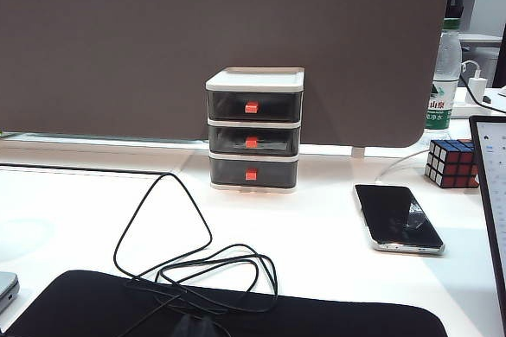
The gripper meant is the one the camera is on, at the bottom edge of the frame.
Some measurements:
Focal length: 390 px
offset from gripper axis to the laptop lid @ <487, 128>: Right by 0.24 m and down by 0.07 m
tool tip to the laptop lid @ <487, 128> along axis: 0.29 m
